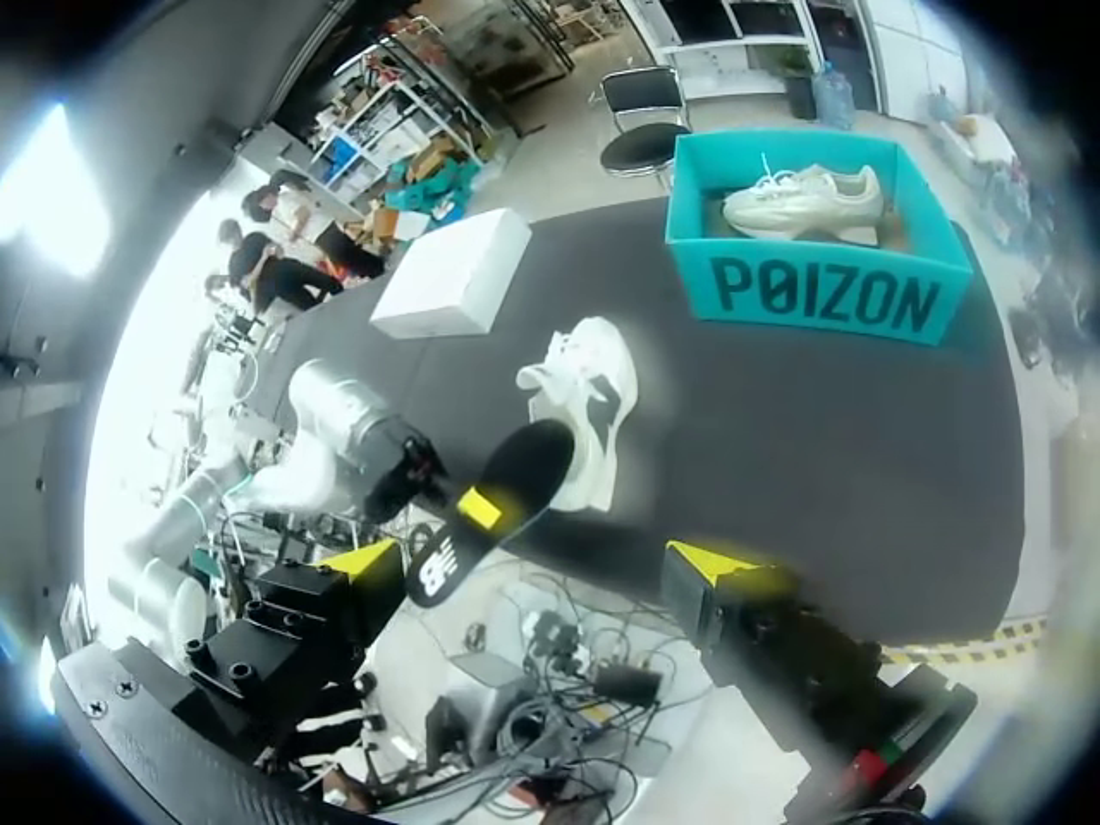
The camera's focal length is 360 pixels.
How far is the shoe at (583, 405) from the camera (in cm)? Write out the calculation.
Physical span ≈ 24.0 cm
Edges: (564, 333), (610, 504)
Span in the image = √((610 - 564)² + (504 - 333)²) = 177 px
Depth = focal length × physical span / span in the image = 360 × 24.0 / 177 = 48.8 cm
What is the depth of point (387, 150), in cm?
280.1
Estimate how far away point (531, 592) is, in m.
1.170
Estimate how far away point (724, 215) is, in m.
0.470
